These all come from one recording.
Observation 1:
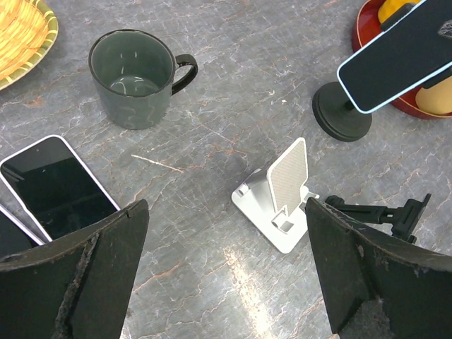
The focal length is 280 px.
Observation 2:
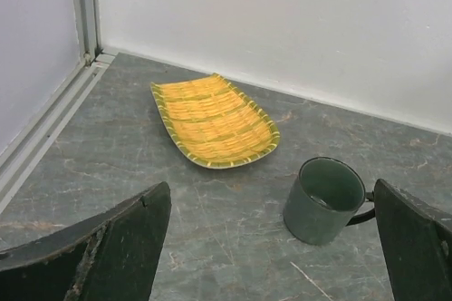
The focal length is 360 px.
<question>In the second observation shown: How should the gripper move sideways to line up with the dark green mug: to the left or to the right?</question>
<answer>right</answer>
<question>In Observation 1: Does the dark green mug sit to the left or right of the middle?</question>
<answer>left</answer>
